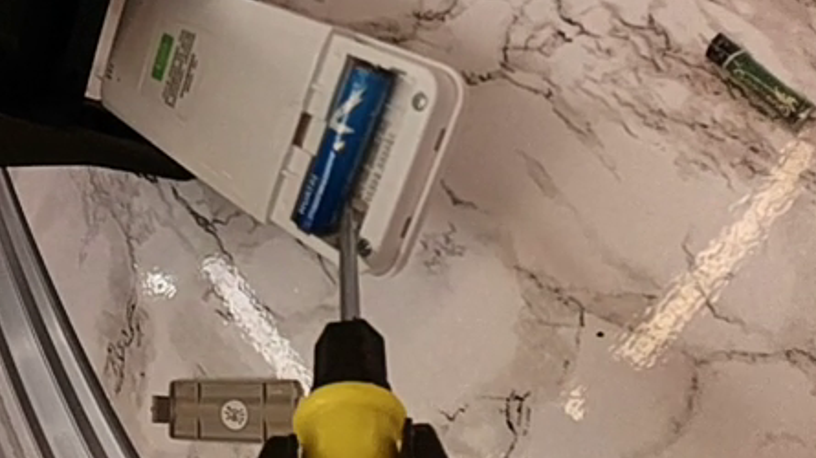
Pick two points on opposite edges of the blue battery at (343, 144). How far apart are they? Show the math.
Real span ≈ 4.3 cm
Endpoints: (312, 232), (372, 67)
Span in the image = √((372 − 312)² + (232 − 67)²) = 176 px
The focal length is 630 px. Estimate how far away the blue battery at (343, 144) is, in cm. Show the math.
Distance = focal length × real span / span in the image = 630 × 4.3 / 176 = 15.4 cm
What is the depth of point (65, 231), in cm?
28.9
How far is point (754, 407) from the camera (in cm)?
14.7
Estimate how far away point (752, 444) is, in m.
0.143
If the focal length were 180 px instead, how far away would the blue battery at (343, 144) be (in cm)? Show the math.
Distance = focal length × real span / span in the image = 180 × 4.3 / 176 = 4.4 cm
